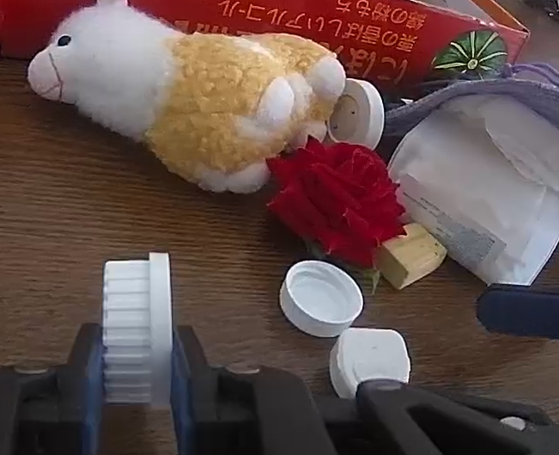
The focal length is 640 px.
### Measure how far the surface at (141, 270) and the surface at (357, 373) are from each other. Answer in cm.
Around 8.8cm.

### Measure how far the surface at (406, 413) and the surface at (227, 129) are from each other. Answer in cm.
Around 16.2cm.

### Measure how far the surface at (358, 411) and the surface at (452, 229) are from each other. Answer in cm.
Around 18.7cm.

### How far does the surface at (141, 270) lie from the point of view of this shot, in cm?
Around 15.0cm.

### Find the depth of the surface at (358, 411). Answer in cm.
Around 10.0cm.

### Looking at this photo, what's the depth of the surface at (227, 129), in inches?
Around 9.3in.

